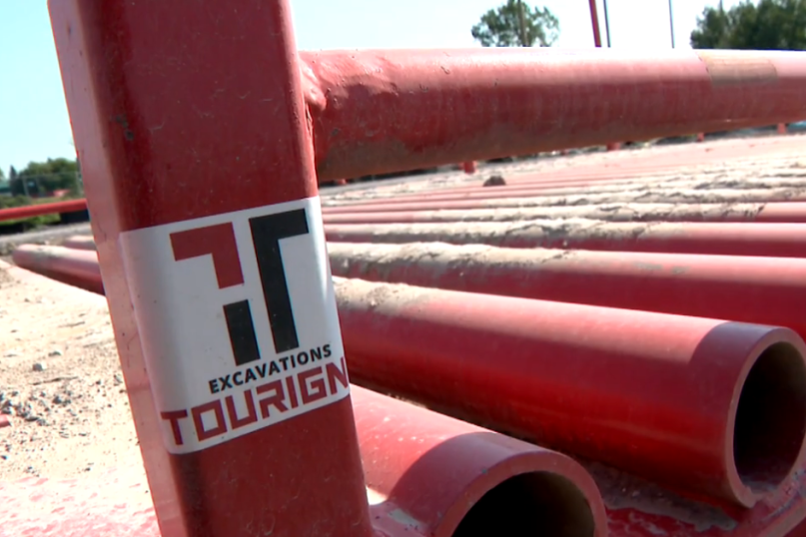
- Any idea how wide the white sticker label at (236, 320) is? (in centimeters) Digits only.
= 9.9
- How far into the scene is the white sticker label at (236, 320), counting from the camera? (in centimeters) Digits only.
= 43.8
